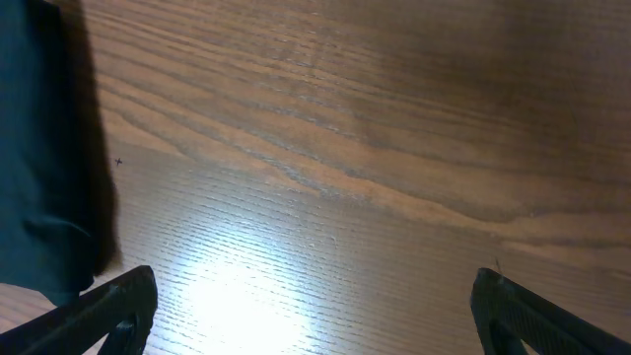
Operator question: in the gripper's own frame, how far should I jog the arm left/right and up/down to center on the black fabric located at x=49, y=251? 20.4 cm to the left; 8.4 cm down
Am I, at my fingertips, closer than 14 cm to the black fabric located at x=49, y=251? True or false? false
